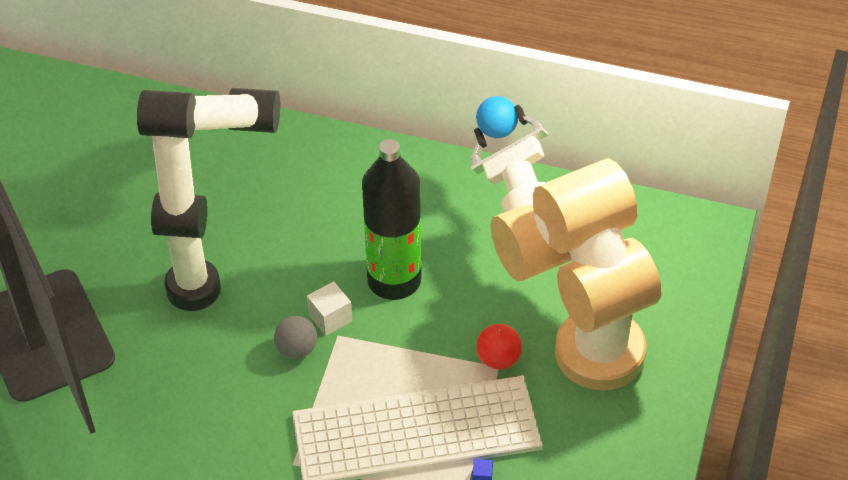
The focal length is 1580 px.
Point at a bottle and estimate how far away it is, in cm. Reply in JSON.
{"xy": [392, 224], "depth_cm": 239.1}
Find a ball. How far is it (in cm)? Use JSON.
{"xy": [496, 117], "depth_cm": 245.7}
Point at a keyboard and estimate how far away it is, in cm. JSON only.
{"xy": [416, 430], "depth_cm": 235.6}
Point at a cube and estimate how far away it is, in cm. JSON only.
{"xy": [482, 469], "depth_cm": 229.5}
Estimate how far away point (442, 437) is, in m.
2.344
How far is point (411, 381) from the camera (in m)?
2.430
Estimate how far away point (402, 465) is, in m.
2.317
